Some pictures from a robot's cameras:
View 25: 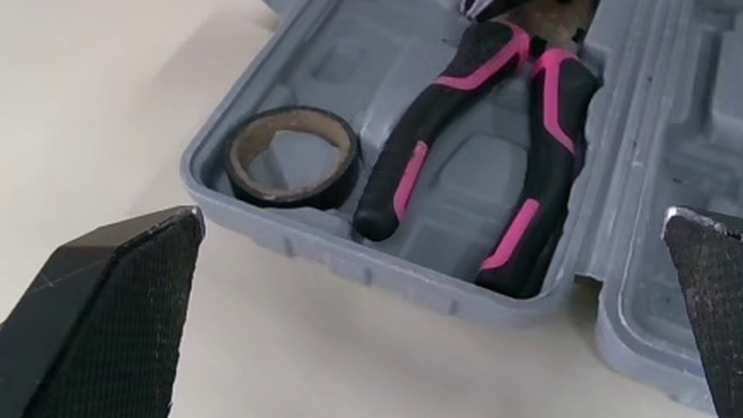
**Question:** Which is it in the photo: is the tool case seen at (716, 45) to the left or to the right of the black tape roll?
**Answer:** right

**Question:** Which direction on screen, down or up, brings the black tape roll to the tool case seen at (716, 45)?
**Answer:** up

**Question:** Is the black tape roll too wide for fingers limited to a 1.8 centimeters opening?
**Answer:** yes

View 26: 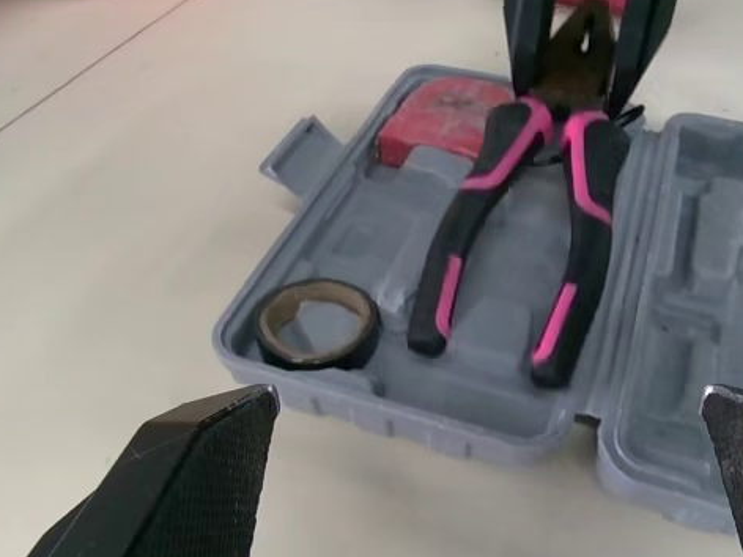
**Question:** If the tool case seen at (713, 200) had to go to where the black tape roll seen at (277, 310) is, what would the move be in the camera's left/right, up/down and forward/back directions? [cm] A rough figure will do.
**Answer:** left 17 centimeters / down 5 centimeters / back 3 centimeters

